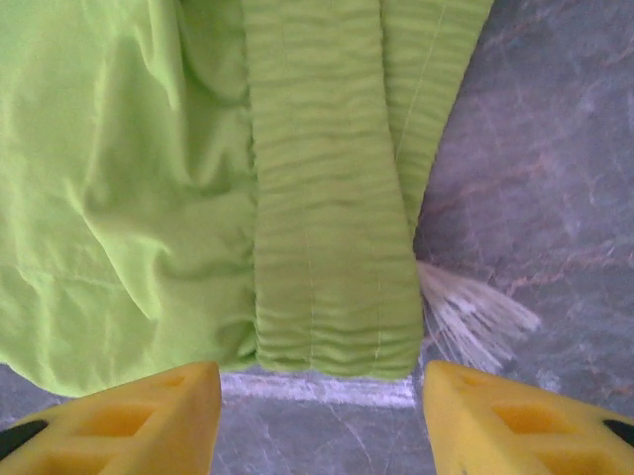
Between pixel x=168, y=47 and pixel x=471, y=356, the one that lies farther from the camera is pixel x=471, y=356.
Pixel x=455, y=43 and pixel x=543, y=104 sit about 4 centimeters from each other.
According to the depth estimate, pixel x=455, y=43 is 13 centimeters from the camera.
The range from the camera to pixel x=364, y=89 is 13 centimeters.
